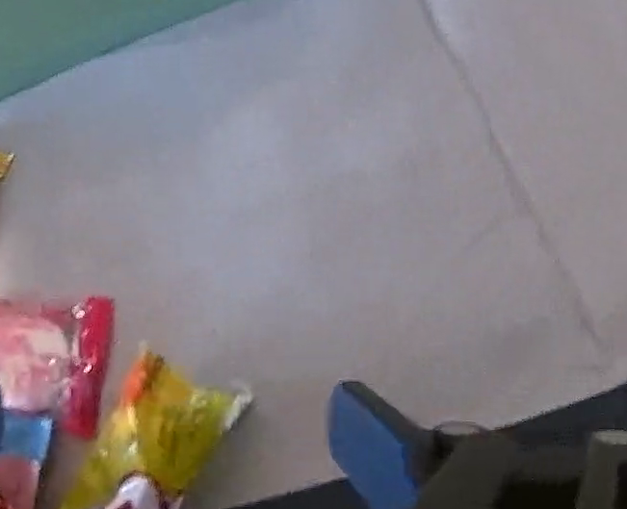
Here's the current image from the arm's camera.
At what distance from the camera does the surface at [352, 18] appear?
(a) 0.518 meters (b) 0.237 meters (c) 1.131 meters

b

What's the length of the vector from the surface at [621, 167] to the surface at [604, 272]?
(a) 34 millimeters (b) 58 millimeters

a

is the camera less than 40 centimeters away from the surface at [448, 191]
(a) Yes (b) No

a

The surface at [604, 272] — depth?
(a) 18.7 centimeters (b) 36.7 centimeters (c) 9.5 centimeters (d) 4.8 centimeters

a

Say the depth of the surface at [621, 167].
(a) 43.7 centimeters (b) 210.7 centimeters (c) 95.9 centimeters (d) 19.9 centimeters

d

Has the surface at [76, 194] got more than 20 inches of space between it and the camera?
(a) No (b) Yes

a

